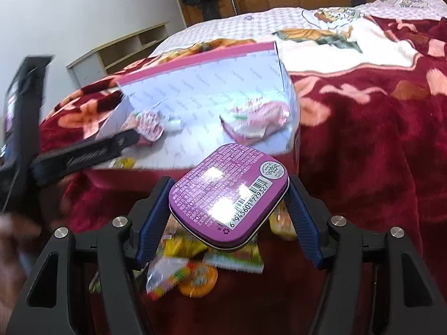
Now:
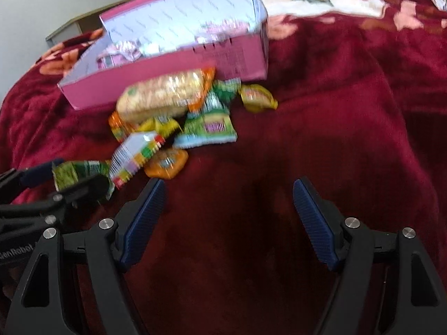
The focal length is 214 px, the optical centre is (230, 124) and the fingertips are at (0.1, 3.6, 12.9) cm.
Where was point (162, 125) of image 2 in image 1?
[192, 244]
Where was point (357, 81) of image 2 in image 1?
[389, 206]
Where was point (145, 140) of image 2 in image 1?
[177, 266]
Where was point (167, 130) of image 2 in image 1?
[197, 248]
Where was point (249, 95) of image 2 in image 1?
[278, 221]
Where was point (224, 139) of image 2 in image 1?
[252, 269]
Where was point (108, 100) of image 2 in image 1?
[132, 189]
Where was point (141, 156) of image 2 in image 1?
[175, 277]
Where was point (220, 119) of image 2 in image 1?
[249, 250]
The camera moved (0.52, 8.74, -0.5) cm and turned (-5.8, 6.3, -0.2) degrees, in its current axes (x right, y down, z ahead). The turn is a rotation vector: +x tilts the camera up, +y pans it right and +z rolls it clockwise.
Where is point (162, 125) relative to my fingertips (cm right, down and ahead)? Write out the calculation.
Same point in image 1: (192, 244)
Lens distortion: too large to triangulate
Estimated depth ≈ 17.6 cm
Right of the camera ≈ -5.8 cm
Down from the camera ≈ 0.1 cm
Offset = (right, down, depth) - fingertips = (-5.8, 0.1, 17.6) - (0.1, 3.6, 12.9) = (-5.9, -3.5, 4.7) cm
If I closed now, would that point be between the fingertips? no
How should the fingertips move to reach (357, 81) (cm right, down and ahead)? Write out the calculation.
Same point in image 1: (389, 206)
Lens distortion: too large to triangulate
Estimated depth ≈ 16.0 cm
Right of the camera ≈ 11.0 cm
Down from the camera ≈ -3.7 cm
Offset = (right, down, depth) - fingertips = (11.0, -3.7, 16.0) - (0.1, 3.6, 12.9) = (10.9, -7.3, 3.1) cm
If I closed now, would that point be between the fingertips? no
